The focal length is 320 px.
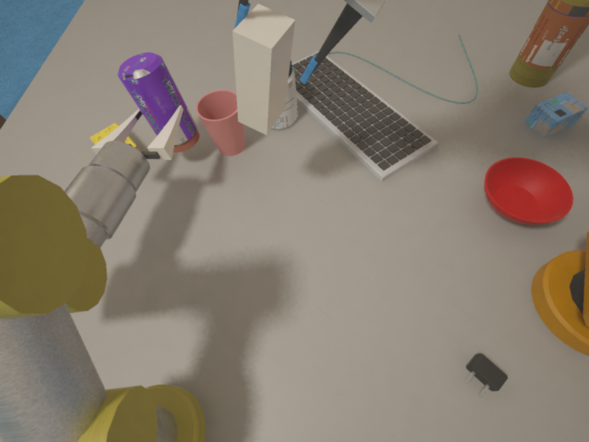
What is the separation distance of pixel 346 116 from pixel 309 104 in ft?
0.27

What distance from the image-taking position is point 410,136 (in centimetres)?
58.2

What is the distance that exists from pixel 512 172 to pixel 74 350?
61.3 centimetres

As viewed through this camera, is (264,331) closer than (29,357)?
No

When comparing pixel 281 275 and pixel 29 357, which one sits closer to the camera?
pixel 29 357

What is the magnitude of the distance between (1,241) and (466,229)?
53.4 cm

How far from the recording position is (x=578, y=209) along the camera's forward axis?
50.4 cm

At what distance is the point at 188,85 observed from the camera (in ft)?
2.39

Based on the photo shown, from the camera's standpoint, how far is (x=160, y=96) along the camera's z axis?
1.578 ft

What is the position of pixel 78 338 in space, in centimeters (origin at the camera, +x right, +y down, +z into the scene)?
(-15.4, 8.4, 23.1)

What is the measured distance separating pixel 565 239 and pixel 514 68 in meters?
0.38

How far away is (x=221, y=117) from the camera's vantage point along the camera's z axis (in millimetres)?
600

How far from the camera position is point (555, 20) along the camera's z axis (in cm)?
54.9

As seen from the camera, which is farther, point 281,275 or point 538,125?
point 538,125

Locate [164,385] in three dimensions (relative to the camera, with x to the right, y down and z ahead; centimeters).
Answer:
(-15.7, 19.9, 39.1)

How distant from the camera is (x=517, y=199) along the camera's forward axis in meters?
0.52

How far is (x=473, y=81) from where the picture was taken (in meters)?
0.67

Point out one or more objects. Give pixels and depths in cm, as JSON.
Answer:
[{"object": "bowl", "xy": [527, 191], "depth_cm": 52.2}, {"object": "box", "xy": [555, 114], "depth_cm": 55.3}, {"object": "jar", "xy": [157, 96], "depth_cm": 47.9}, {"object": "block", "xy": [262, 66], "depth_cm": 30.8}]
